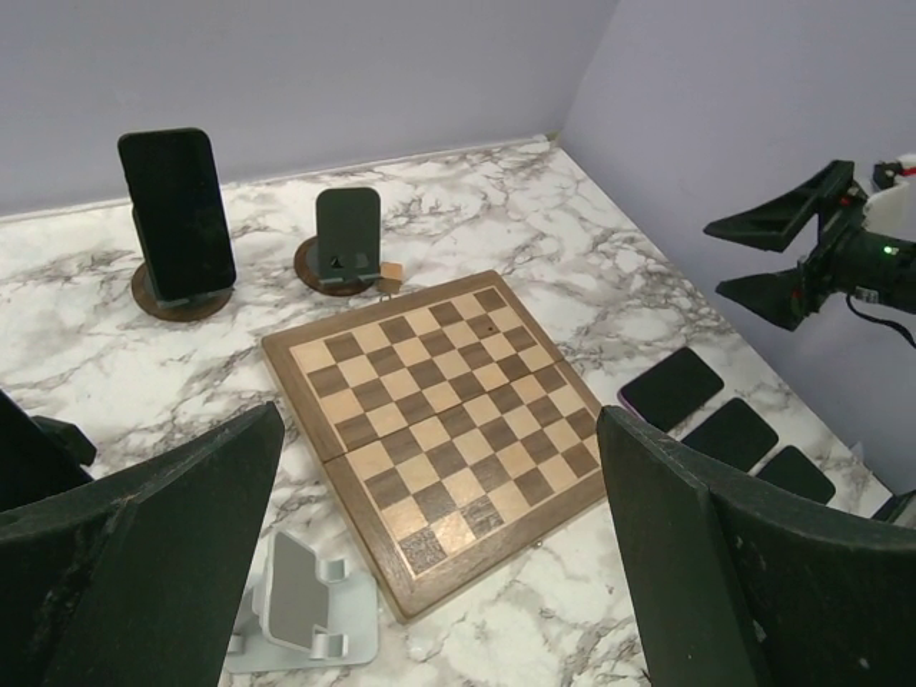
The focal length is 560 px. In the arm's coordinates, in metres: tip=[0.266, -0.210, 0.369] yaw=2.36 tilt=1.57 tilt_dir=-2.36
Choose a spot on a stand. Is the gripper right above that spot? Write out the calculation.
Stand: at (307, 614)
Where the gripper would land: (326, 655)
Error right in the picture ≈ -0.018 m
Error up in the picture ≈ 0.017 m
Picture right, in the arm's axes = (cos(yaw), sin(yaw)) = (cos(2.36), sin(2.36)) = (-0.710, 0.704)
Picture up, in the arm's axes = (-sin(yaw), cos(yaw)) = (-0.704, -0.710)
Move = error right * picture right + error up * picture up = -0.018 * (-0.710, 0.704) + 0.017 * (-0.704, -0.710) = (0.001, -0.025) m
New position = tip + move = (0.266, -0.210) + (0.001, -0.025) = (0.267, -0.235) m
Length of the move = sqrt(0.001^2 + (-0.025)^2) = 0.025 m
Lined up (within 0.02 m)? 0.025 >= 0.02, so no
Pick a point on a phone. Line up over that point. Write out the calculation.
Phone: at (169, 168)
Where the gripper would land: (326, 655)
Error right in the picture ≈ -0.192 m
Error up in the picture ≈ 0.337 m
Picture right, in the arm's axes = (cos(yaw), sin(yaw)) = (cos(2.36), sin(2.36)) = (-0.710, 0.704)
Picture up, in the arm's axes = (-sin(yaw), cos(yaw)) = (-0.704, -0.710)
Move = error right * picture right + error up * picture up = -0.192 * (-0.710, 0.704) + 0.337 * (-0.704, -0.710) = (-0.101, -0.374) m
New position = tip + move = (0.266, -0.210) + (-0.101, -0.374) = (0.165, -0.584) m
Length of the move = sqrt((-0.101)^2 + (-0.374)^2) = 0.387 m
Already lined up (within 0.02 m)? 0.387 >= 0.02, so no
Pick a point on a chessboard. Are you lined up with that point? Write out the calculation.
Chessboard: at (444, 414)
Where the gripper would land: (326, 655)
Error right in the picture ≈ 0.081 m
Error up in the picture ≈ 0.215 m
Picture right, in the arm's axes = (cos(yaw), sin(yaw)) = (cos(2.36), sin(2.36)) = (-0.710, 0.704)
Picture up, in the arm's axes = (-sin(yaw), cos(yaw)) = (-0.704, -0.710)
Move = error right * picture right + error up * picture up = 0.081 * (-0.710, 0.704) + 0.215 * (-0.704, -0.710) = (-0.209, -0.096) m
New position = tip + move = (0.266, -0.210) + (-0.209, -0.096) = (0.057, -0.306) m
Length of the move = sqrt((-0.209)^2 + (-0.096)^2) = 0.230 m
Lined up (within 0.02 m)? 0.230 >= 0.02, so no
